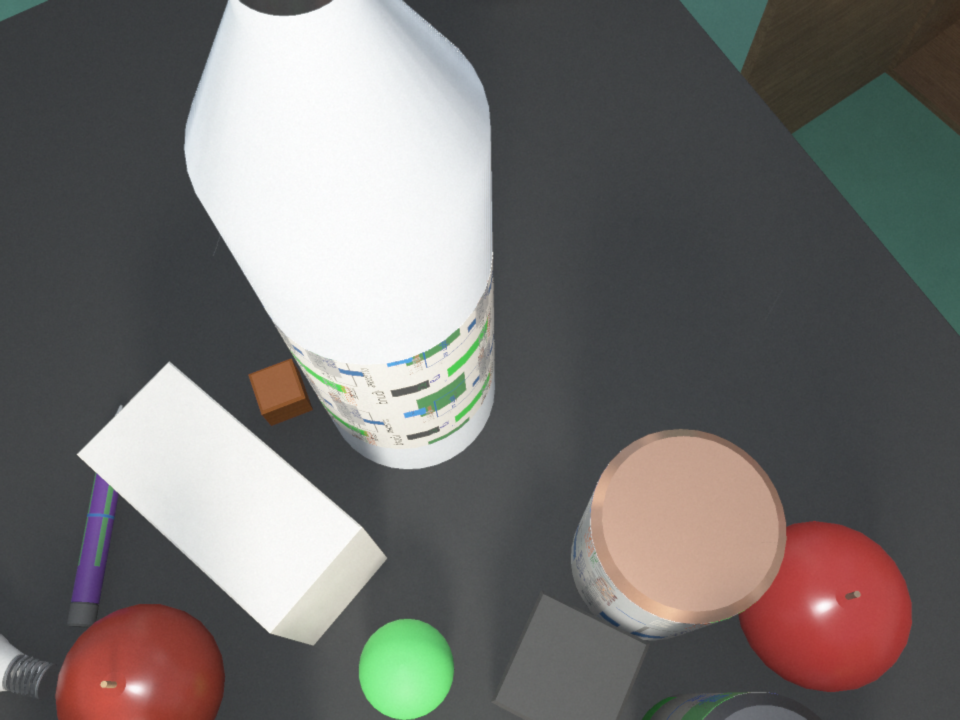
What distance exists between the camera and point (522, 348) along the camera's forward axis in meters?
0.485

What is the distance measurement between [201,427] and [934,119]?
4.533ft

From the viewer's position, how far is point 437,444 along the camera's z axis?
0.432 metres

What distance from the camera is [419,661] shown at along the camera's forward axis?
1.284ft

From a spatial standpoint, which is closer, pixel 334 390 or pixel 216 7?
pixel 334 390

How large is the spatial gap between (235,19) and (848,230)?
0.395 meters

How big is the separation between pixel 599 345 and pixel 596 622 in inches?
6.12

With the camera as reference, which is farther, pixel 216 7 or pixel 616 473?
pixel 216 7

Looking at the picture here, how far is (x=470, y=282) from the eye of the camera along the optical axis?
302 millimetres

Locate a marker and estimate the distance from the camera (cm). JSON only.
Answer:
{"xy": [93, 553], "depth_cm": 44.0}

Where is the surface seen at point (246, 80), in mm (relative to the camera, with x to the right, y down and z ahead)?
(-55, -66, 215)

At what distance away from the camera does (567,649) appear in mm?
383

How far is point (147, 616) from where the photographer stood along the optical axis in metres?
0.390

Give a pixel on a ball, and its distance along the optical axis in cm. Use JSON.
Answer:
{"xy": [406, 669], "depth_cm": 38.9}

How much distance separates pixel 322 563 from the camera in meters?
0.360

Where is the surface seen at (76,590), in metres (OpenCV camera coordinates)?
(-0.193, 0.110, 0.434)

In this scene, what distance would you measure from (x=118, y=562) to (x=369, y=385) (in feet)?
0.651

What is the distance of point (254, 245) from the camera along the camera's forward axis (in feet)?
0.811

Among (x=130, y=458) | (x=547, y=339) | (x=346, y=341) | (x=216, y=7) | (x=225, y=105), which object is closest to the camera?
(x=225, y=105)
